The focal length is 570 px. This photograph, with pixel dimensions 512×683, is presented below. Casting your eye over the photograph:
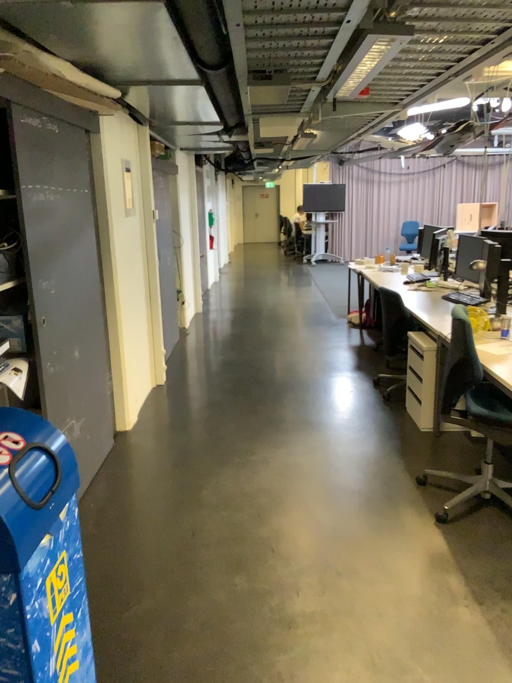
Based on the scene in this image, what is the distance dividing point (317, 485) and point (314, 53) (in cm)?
221

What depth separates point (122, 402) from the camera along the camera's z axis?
4137mm

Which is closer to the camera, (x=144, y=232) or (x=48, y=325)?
(x=48, y=325)

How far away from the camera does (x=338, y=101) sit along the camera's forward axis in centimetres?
310

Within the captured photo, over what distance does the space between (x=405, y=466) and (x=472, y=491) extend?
0.57m

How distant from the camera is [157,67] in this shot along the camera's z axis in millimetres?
2574

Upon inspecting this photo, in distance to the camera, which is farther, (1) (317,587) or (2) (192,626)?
(1) (317,587)

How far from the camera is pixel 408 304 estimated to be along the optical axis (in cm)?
433

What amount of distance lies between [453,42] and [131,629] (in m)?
2.55

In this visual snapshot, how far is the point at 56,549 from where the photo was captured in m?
1.38

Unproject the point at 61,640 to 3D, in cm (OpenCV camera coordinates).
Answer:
(-49, 78, 145)

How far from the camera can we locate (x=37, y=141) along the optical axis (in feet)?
8.93

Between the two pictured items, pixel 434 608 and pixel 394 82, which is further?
pixel 394 82

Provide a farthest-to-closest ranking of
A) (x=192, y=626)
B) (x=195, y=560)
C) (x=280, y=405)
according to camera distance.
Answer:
(x=280, y=405) > (x=195, y=560) > (x=192, y=626)

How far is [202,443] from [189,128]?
2.78 meters

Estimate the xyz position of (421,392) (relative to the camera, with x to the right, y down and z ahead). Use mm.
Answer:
(1120, 392, 3842)

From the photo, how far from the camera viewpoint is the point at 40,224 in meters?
2.76

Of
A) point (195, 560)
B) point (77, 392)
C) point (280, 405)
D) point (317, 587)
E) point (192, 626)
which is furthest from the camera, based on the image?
point (280, 405)

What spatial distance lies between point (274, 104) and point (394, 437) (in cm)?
227

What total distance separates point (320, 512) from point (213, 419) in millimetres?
1463

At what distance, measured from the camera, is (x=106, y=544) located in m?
2.72

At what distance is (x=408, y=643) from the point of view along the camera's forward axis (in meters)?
2.09

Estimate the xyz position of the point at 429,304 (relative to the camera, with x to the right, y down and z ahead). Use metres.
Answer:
(1.36, -0.23, 4.46)
